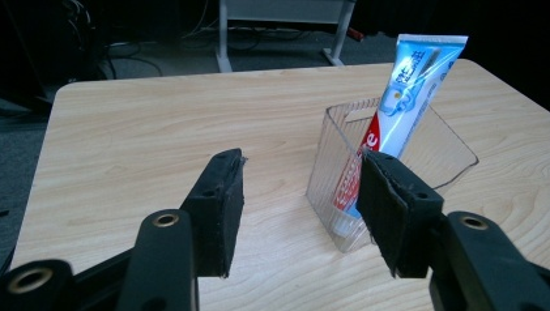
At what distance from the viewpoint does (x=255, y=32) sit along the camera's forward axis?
6.755 feet

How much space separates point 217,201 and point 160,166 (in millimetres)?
275

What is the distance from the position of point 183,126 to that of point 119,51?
63.22 inches

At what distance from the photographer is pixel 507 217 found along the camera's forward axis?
1.110 feet

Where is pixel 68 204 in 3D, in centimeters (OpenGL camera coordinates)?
(-20.2, -4.8, -27.5)

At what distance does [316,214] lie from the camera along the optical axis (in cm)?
30.6

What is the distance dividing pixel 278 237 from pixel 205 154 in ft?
0.439

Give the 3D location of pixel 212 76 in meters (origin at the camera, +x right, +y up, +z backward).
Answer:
(-0.101, 0.127, -0.456)

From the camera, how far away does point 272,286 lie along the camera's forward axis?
0.249 m

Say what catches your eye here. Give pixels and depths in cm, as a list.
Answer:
- holder [329, 170]: 25.4 cm
- tube [404, 105]: 24.8 cm

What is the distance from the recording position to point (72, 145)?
324 mm

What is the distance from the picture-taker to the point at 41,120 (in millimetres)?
1164

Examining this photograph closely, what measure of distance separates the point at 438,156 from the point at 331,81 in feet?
0.874

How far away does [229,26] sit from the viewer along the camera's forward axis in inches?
75.80

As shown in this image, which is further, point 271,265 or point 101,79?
point 101,79

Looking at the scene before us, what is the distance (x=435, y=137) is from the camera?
268mm

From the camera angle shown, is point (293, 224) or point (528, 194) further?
point (528, 194)

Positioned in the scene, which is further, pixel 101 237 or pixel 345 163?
pixel 101 237
